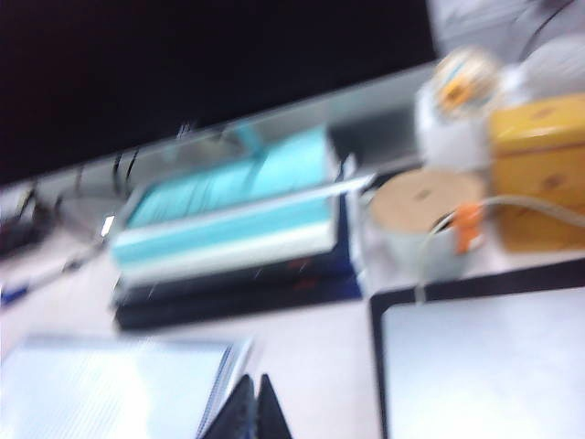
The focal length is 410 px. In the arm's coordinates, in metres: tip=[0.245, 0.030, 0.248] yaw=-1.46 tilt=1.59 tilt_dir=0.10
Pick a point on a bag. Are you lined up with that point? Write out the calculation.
Bag: pixel (110, 390)
Where the gripper would land if lowered vertically: below the image
Offset right in the image ≈ -0.263 m
Offset up in the image ≈ 0.211 m
Image right, in the arm's axes = (cos(yaw), sin(yaw)) = (cos(-1.46), sin(-1.46)) = (0.111, -0.994)
Image up, in the arm's axes = (-sin(yaw), cos(yaw)) = (0.994, 0.111)
Move = offset right · image right + offset up · image up = -0.263 · (0.111, -0.994) + 0.211 · (0.994, 0.111) = (0.181, 0.285) m
New position = tip + move = (0.245, 0.030) + (0.181, 0.285) = (0.426, 0.315) m
Distance to move = √(0.181² + 0.285²) = 0.338 m
Lined up (within 0.02 m)? 0.338 ≥ 0.02, so no
